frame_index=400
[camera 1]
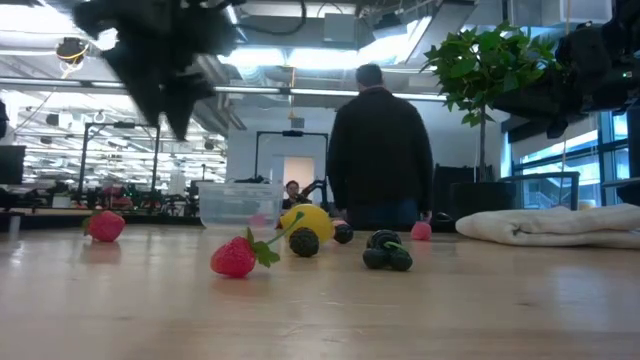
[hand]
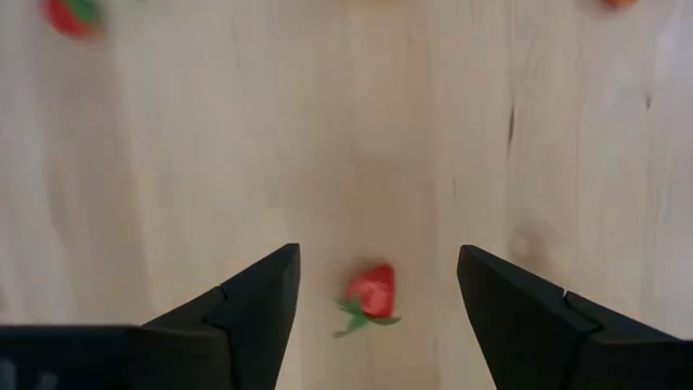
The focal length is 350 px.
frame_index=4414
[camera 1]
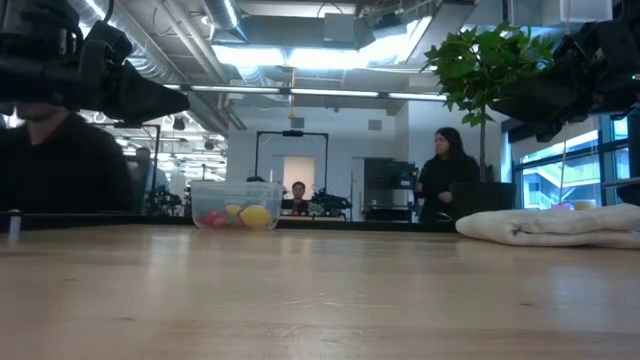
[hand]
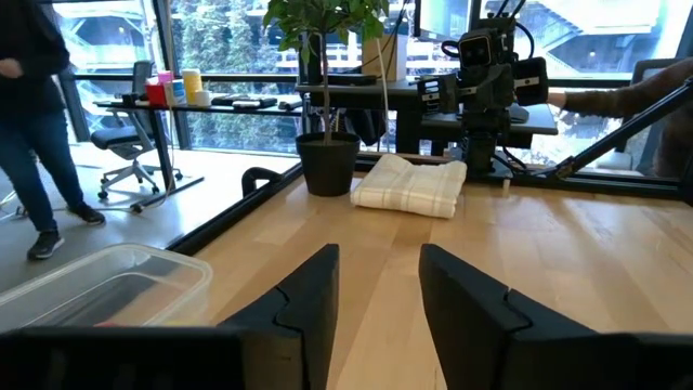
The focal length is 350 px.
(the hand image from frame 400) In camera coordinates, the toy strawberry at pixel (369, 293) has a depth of 196 millimetres.
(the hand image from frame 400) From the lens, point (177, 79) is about 199 millimetres away.
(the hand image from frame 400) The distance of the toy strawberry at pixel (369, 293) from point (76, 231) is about 176 millimetres.
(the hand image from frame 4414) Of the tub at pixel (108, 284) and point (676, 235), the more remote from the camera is point (676, 235).
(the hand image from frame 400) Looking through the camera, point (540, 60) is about 204 millimetres away.
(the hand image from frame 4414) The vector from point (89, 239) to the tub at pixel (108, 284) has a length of 2198 millimetres.
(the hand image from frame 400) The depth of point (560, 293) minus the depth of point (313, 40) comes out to -128 millimetres.
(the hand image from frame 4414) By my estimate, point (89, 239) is 2083 millimetres from the camera.
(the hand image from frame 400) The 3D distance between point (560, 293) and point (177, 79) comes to 210 millimetres.
